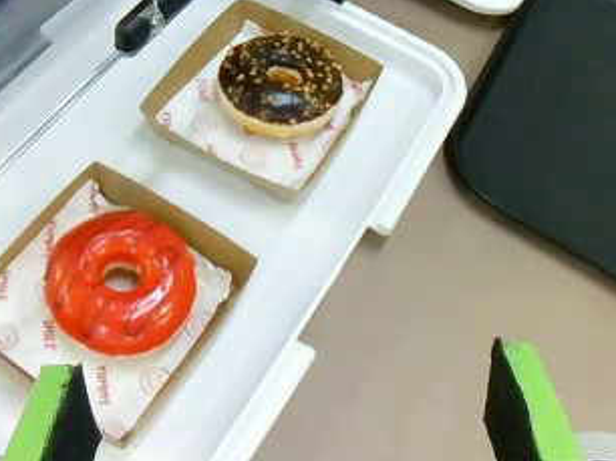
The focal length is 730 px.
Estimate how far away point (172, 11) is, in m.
0.330
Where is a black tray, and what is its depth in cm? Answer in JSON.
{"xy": [602, 125], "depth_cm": 58.5}
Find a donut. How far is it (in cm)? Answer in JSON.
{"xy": [109, 321], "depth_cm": 40.5}
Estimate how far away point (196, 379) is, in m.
0.424
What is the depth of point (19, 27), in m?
0.339
